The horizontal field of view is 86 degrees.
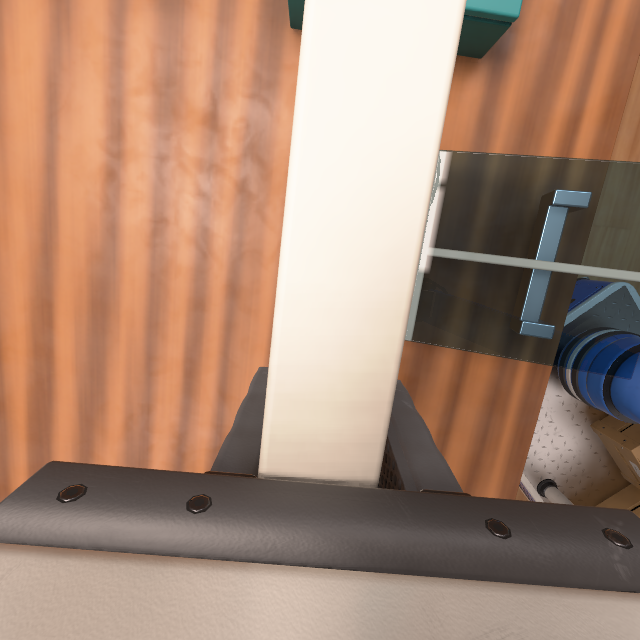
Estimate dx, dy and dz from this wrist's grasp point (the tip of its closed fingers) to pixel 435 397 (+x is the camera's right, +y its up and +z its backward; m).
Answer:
(0.129, -0.063, -0.181)

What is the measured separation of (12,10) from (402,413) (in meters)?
0.466

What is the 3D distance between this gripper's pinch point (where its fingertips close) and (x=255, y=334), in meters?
0.176

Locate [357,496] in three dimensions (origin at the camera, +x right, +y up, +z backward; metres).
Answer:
(0.008, -0.037, -0.071)

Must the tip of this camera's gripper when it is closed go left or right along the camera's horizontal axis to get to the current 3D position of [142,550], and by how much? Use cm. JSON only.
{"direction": "left", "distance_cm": 3.2}

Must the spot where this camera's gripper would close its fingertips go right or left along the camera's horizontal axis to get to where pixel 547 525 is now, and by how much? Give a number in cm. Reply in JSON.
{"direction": "right", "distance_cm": 4.3}

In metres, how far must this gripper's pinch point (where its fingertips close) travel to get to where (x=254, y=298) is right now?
0.175

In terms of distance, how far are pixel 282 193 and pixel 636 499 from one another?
1.298m

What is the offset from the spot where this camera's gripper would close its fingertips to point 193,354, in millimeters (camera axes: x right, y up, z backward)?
(-141, -12, -163)

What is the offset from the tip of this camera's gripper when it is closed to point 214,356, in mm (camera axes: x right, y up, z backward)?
(-119, -14, -164)

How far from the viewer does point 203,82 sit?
315 mm

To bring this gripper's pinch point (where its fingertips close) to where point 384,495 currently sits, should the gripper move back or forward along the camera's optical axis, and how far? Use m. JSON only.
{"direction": "back", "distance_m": 0.135}

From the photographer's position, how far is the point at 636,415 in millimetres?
721

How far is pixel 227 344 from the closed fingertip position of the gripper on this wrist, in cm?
19.2

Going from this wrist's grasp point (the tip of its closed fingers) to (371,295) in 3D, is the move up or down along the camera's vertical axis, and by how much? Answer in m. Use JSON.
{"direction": "up", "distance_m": 0.030}

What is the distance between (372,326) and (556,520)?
0.182 feet

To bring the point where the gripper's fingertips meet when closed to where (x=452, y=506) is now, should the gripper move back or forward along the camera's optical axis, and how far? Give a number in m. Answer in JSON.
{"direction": "back", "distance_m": 0.136}

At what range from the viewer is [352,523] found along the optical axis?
0.064m

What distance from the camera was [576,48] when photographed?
318 millimetres

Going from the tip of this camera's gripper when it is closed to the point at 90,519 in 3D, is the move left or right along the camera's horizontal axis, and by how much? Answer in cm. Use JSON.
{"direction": "left", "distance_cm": 4.4}
